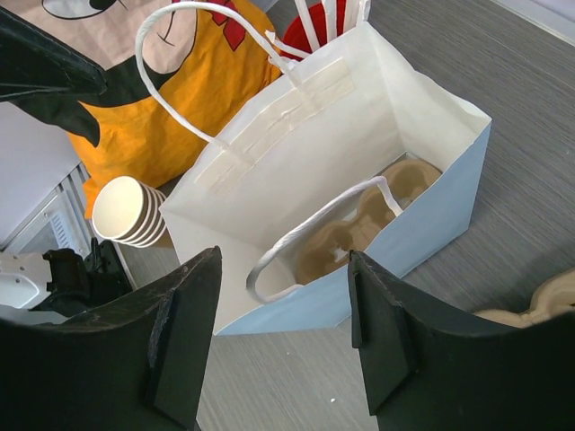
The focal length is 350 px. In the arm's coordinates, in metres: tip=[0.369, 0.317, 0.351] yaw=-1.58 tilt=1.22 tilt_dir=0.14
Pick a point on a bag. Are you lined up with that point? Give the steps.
Bag: pixel (352, 108)
Going straight down, the gripper lands at: (329, 280)
Offset right in the image ≈ 0.010 m
Offset up in the image ≈ 0.161 m
Image right, in the arm's axes = (cos(yaw), sin(yaw)) = (cos(-1.58), sin(-1.58)) = (-0.009, -1.000)
Image up, in the arm's axes = (-sin(yaw), cos(yaw)) = (1.000, -0.009)
Move = offset right × image right + offset up × image up = 0.010 × (-0.009, -1.000) + 0.161 × (1.000, -0.009) = (0.161, -0.011) m
New position = tip + move = (0.369, 0.317) + (0.161, -0.011) = (0.530, 0.306) m
Distance to move = √(0.161² + (-0.011)²) = 0.161 m
Lined up (within 0.02 m)? 0.161 ≥ 0.02, so no
